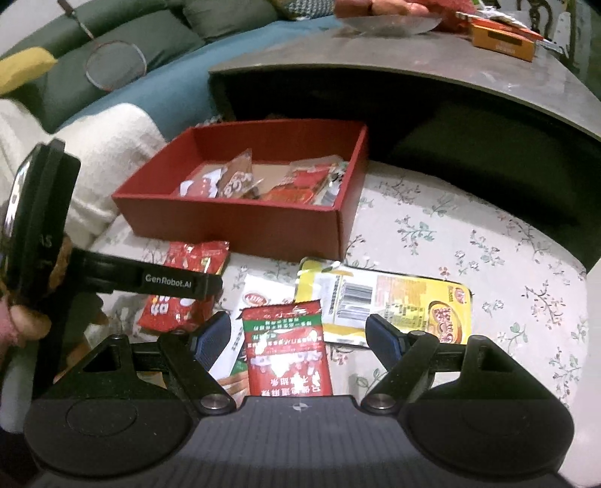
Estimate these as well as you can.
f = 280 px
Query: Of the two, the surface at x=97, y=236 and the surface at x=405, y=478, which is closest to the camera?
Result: the surface at x=405, y=478
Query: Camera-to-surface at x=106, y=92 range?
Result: ~59.1 centimeters
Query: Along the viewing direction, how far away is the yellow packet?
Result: ~21.5 centimeters
